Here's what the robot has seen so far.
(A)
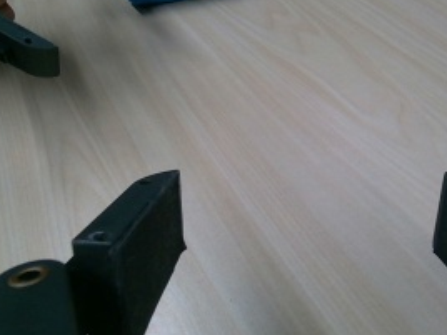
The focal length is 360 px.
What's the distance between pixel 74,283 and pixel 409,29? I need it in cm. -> 26.6 cm.
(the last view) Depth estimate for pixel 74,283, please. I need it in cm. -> 7.0 cm.
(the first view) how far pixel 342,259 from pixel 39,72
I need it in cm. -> 17.1 cm.
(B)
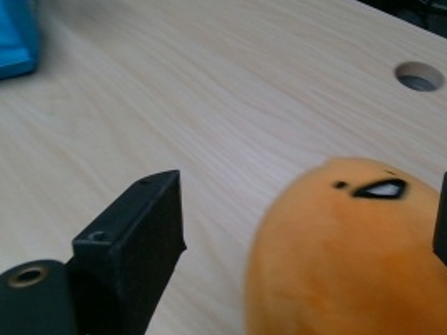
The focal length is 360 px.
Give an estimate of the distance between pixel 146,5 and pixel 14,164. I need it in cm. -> 25.4 cm.
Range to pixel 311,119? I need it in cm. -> 31.1 cm.
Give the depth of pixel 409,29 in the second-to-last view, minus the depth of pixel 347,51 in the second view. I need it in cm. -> -12.8 cm.
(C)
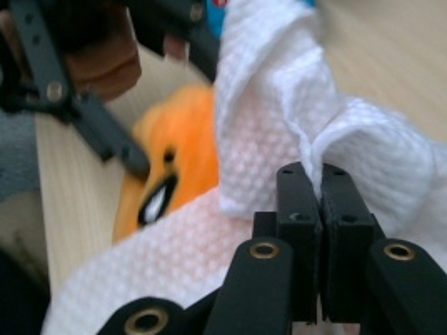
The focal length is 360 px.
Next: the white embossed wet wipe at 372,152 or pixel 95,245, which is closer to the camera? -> The white embossed wet wipe at 372,152.
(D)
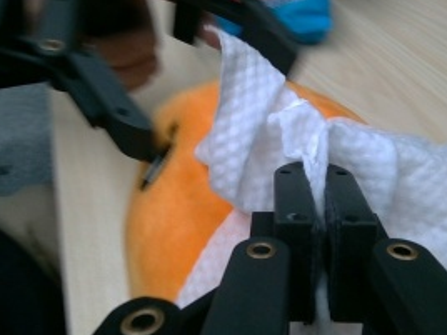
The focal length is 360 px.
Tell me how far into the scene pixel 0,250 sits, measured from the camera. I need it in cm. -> 30.6 cm.
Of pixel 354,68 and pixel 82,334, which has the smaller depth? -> Pixel 82,334.
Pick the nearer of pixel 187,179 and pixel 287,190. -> Pixel 287,190.
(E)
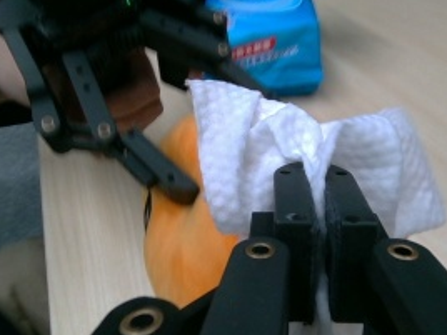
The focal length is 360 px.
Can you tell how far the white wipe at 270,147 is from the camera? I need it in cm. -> 11.6 cm.
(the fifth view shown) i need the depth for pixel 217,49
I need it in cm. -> 18.5 cm.
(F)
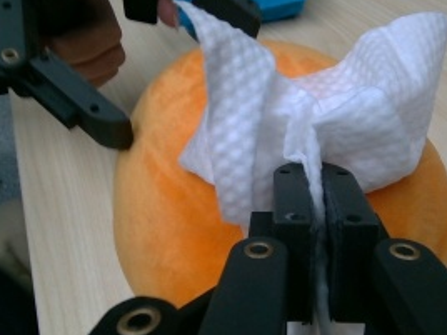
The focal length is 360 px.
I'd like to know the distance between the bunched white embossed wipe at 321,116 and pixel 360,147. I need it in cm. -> 1.5 cm.
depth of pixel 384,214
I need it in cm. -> 11.0 cm.
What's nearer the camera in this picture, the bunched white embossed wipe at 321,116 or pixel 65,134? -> The bunched white embossed wipe at 321,116.
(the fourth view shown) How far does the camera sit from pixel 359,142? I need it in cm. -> 10.2 cm.
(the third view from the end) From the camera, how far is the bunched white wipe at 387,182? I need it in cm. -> 9.7 cm.
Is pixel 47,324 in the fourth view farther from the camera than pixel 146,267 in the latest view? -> Yes.
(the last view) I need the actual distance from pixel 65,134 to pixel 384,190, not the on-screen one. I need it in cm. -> 23.9 cm.
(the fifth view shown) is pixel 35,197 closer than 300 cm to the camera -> Yes.
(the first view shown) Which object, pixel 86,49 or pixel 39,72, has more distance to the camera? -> Pixel 86,49.
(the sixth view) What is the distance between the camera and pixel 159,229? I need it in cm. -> 11.3 cm.
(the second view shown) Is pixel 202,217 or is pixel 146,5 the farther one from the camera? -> Pixel 146,5.
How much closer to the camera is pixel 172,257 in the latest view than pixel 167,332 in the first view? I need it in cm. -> 4.9 cm.
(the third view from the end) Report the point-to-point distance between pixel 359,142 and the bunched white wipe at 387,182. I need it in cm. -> 1.4 cm.
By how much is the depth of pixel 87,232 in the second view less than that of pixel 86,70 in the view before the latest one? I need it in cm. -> 10.3 cm.
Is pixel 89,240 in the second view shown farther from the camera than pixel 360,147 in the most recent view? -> No.
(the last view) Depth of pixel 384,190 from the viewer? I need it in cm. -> 11.2 cm.
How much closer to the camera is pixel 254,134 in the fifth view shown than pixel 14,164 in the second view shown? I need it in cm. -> 18.6 cm.
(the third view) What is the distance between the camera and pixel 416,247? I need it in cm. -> 6.6 cm.
